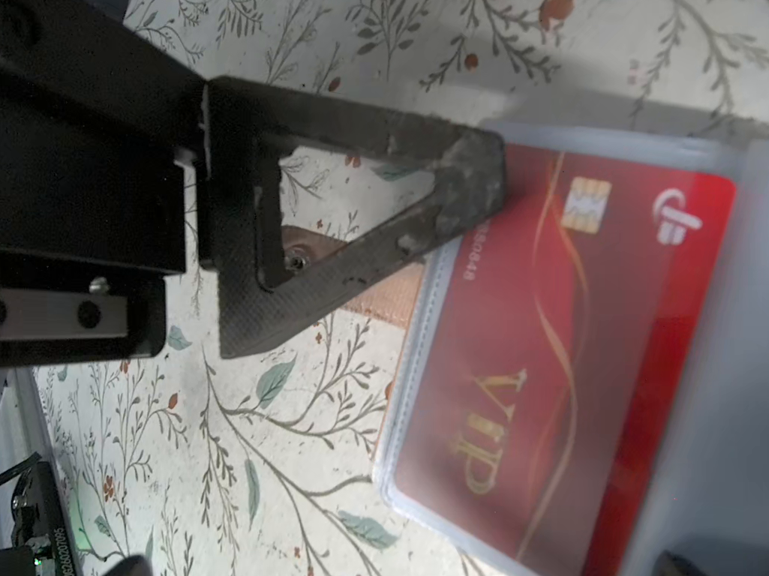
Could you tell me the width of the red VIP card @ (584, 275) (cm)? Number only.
5.5

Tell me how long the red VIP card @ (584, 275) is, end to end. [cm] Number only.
8.6

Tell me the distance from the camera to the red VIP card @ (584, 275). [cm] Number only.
11.1

